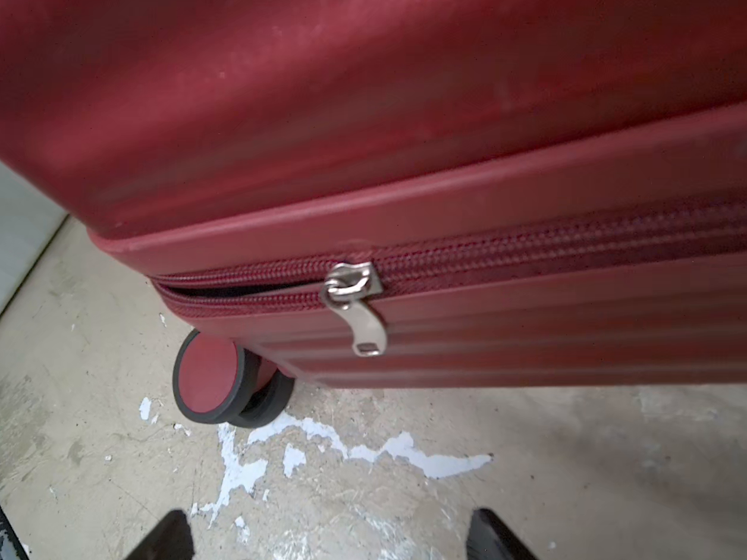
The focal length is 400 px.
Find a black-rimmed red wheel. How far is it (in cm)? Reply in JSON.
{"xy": [231, 389], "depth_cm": 19.8}
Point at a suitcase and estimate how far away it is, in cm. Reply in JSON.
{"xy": [426, 166], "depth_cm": 7.7}
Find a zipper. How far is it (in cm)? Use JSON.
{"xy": [335, 282], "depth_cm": 10.7}
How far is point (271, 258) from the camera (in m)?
0.11
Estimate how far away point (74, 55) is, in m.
0.07
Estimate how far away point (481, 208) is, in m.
0.08
